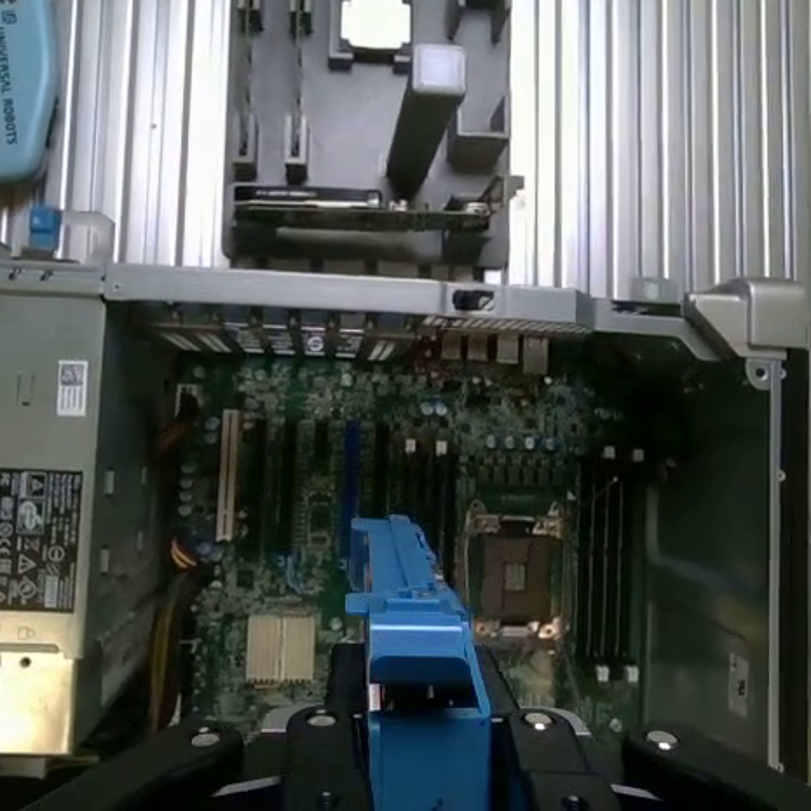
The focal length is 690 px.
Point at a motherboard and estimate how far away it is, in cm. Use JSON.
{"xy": [511, 461], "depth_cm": 47.3}
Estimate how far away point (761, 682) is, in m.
0.34
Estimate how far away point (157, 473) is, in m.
0.42
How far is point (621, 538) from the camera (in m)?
0.47
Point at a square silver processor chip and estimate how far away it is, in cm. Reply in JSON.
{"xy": [377, 18], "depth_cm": 48.9}
